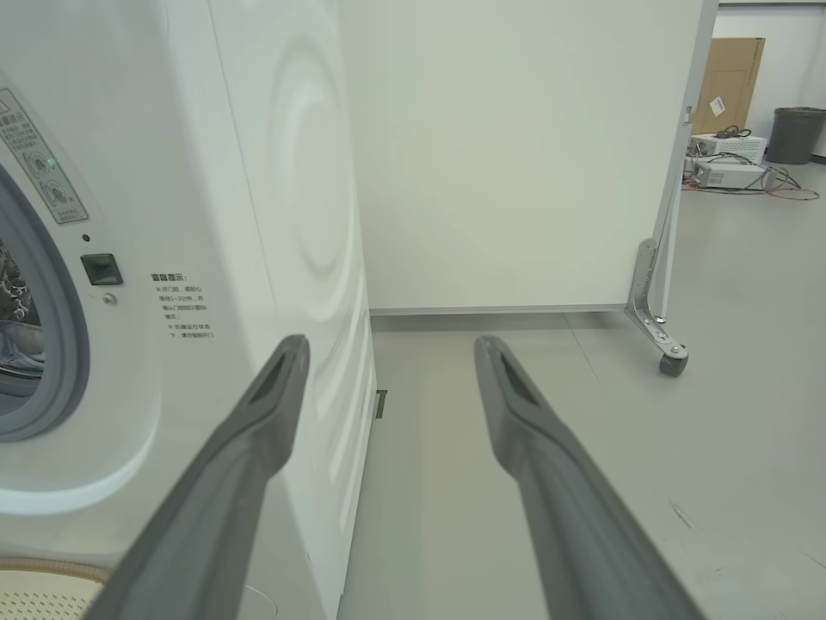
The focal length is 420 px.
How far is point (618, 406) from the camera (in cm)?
80.0
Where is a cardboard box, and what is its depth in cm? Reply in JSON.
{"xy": [733, 52], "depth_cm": 254.7}
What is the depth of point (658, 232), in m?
0.899
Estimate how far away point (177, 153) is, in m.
0.215
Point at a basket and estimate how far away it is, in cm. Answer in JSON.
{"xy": [3, 588], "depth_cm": 45.9}
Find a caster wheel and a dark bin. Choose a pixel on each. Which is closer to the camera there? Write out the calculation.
Caster wheel: pixel (672, 367), depth ≈ 83.9 cm
Dark bin: pixel (798, 121), depth ≈ 246.0 cm
Depths: 83.9 < 246.0
Answer: caster wheel
